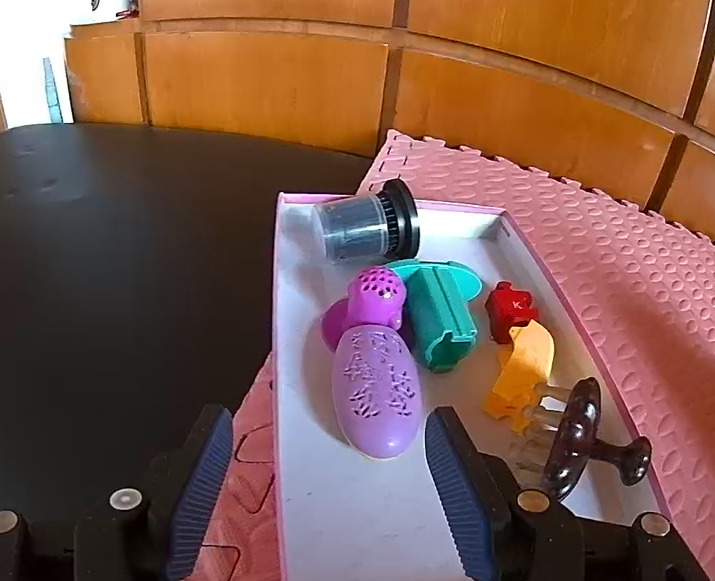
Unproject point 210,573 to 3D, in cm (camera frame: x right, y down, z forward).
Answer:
(-6.0, 12.0, 14.9)

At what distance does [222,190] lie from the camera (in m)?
0.44

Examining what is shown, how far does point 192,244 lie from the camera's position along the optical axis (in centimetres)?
35.8

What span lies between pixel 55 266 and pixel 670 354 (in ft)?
1.76

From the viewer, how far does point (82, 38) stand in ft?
1.83

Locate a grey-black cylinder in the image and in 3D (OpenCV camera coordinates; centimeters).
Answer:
(367, 226), at (0.6, -4.1, 28.1)

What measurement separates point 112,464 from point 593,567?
229mm

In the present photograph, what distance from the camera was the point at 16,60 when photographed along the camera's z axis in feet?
3.65

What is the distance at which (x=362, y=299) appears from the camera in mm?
237

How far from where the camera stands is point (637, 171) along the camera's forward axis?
0.47m

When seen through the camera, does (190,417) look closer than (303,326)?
Yes

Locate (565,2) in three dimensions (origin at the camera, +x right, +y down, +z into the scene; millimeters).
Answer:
(239, -321, 371)

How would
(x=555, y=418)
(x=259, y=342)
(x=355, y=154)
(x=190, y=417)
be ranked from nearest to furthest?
1. (x=555, y=418)
2. (x=190, y=417)
3. (x=259, y=342)
4. (x=355, y=154)

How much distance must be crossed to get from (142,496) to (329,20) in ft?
1.76

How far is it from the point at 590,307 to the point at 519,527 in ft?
0.97

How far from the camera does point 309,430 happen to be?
0.21 metres

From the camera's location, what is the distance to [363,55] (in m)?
0.48

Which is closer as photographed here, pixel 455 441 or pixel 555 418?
pixel 455 441

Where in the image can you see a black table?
[47, 265]

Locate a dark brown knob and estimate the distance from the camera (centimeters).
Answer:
(580,443), 16.0 centimeters
